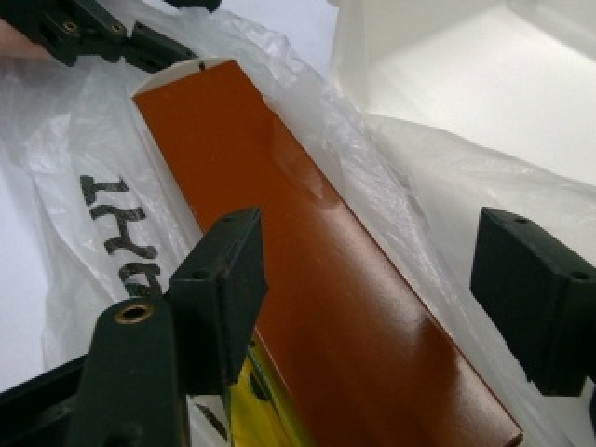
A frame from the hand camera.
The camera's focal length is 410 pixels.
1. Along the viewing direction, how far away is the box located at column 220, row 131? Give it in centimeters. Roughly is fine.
About 18cm.
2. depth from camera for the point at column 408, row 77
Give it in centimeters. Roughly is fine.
It's about 26cm away.
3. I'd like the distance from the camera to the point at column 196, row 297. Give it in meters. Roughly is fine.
Maybe 0.07m.
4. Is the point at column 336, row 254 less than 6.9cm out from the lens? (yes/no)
no
